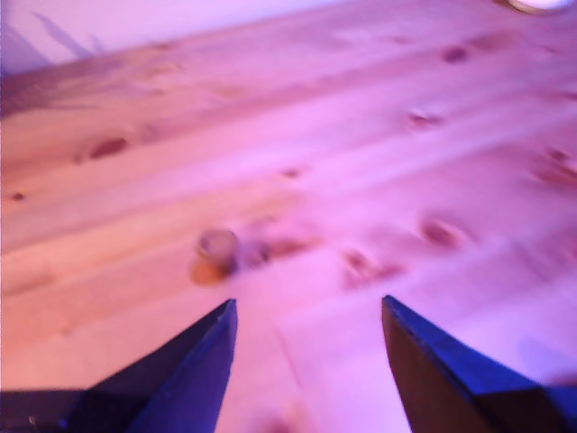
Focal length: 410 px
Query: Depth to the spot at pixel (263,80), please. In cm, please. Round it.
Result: About 48 cm.
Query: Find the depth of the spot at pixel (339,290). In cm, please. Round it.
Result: It's 28 cm away.
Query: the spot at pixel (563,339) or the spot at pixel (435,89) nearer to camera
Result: The spot at pixel (563,339), by the look of it.
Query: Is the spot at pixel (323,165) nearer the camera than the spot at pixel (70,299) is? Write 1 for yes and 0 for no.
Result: 0
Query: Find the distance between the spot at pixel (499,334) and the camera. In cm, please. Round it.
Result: The depth is 25 cm.
